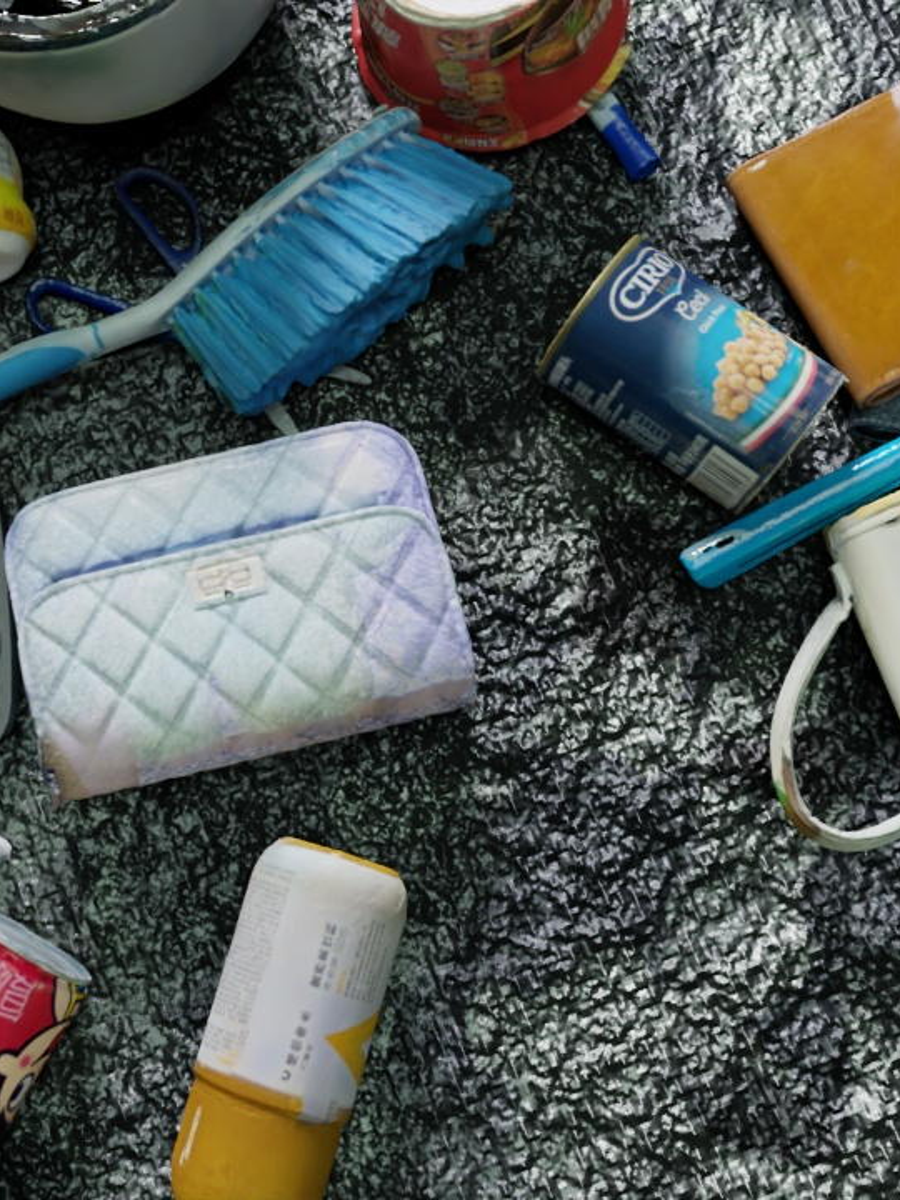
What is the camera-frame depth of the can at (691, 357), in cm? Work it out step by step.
Edge pixels: (580, 300), (794, 448)
Real span across the line of sight: about 11.5 cm
Apparent span = sqrt((794 - 580)^2 + (448 - 300)^2) = 260 px
Focal length: about 1530 px
Distance from the camera = focal length * real span / apparent span = 1530 * 11.5 / 260 = 67.7 cm
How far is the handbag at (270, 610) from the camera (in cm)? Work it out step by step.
Edge pixels: (17, 654), (446, 553)
Real span across the line of sight: about 19.3 cm
Apparent span = sqrt((446 - 17)^2 + (654 - 553)^2) = 441 px
Distance from the camera = focal length * real span / apparent span = 1530 * 19.3 / 441 = 67.0 cm
